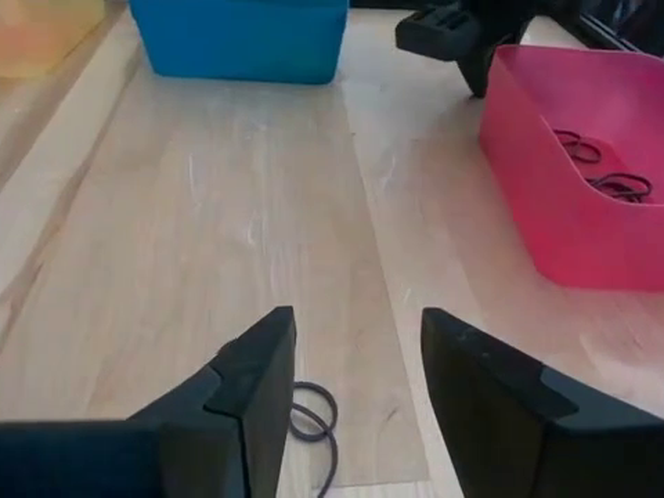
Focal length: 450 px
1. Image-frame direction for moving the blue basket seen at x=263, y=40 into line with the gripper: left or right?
right
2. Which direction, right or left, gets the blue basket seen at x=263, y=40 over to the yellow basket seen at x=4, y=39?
left
